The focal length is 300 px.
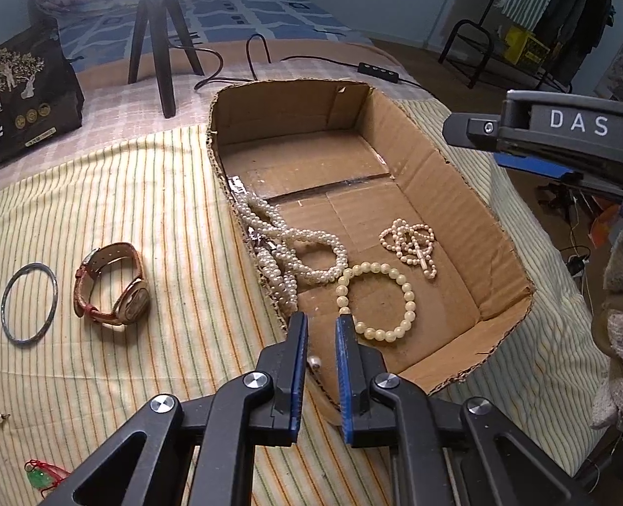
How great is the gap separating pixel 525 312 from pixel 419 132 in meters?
0.177

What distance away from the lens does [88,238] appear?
0.198 meters

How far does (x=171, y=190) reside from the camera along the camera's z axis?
23.7cm

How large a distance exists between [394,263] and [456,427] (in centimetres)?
17.8

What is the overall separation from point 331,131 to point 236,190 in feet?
0.441

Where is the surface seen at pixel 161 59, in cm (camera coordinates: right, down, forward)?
(-17.4, -21.9, 26.0)

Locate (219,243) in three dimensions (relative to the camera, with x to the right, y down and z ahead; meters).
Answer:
(-0.069, -0.007, 0.219)

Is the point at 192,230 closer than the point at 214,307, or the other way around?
the point at 214,307

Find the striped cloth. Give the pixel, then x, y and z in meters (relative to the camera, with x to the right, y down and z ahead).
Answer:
[148,211], at (-0.135, -0.033, 0.222)

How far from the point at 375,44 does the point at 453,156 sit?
64.68 inches

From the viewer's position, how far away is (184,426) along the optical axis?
66 mm

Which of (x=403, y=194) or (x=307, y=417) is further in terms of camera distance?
(x=403, y=194)

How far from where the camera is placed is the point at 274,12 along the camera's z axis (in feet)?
2.098

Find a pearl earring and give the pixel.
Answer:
[314, 361]

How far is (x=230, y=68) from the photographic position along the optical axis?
14.56 inches

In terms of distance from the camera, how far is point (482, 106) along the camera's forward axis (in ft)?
4.314

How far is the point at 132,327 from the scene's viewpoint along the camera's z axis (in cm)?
17.5

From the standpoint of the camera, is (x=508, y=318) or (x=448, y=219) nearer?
(x=508, y=318)

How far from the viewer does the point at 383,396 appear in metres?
0.074
